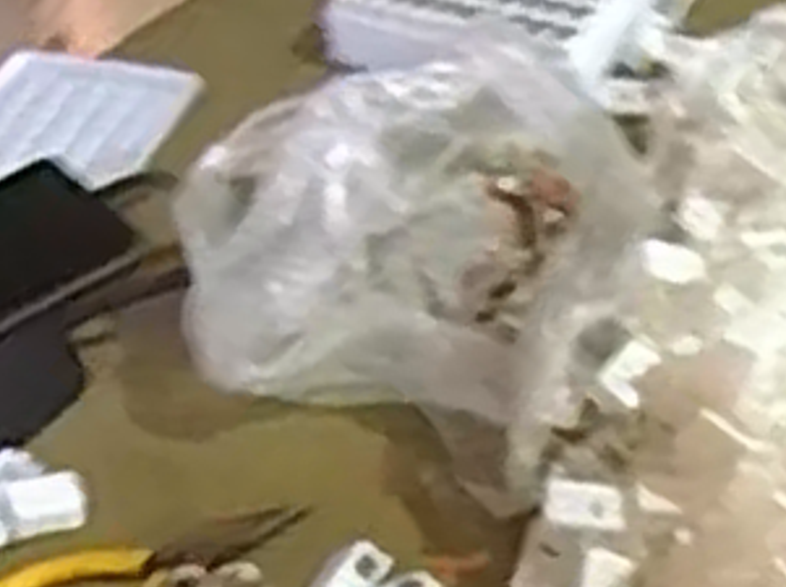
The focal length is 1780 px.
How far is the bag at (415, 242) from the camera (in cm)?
65.7
